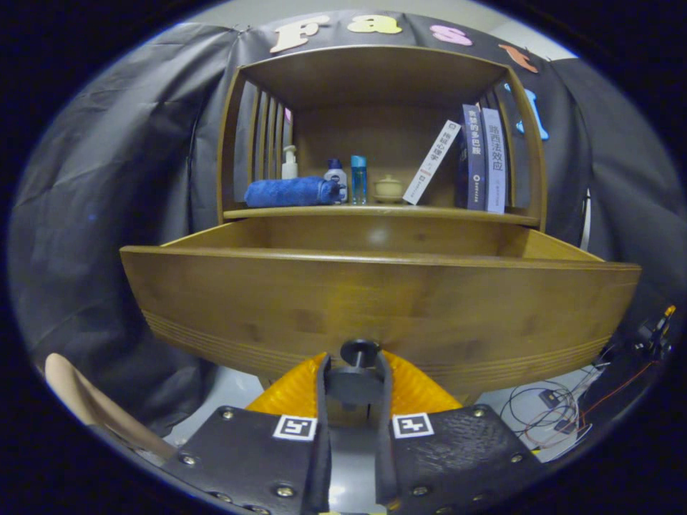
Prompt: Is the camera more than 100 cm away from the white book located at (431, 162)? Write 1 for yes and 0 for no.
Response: 0

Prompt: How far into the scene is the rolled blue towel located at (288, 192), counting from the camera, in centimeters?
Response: Roughly 38.9 cm.

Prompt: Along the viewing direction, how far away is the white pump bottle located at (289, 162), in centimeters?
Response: Depth: 55.7 cm.

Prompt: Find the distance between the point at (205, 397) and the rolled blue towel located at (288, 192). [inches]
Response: My estimate is 35.3 in.

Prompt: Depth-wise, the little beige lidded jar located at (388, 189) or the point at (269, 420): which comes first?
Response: The point at (269, 420) is the nearer one.

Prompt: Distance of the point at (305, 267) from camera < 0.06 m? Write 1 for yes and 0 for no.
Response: 0

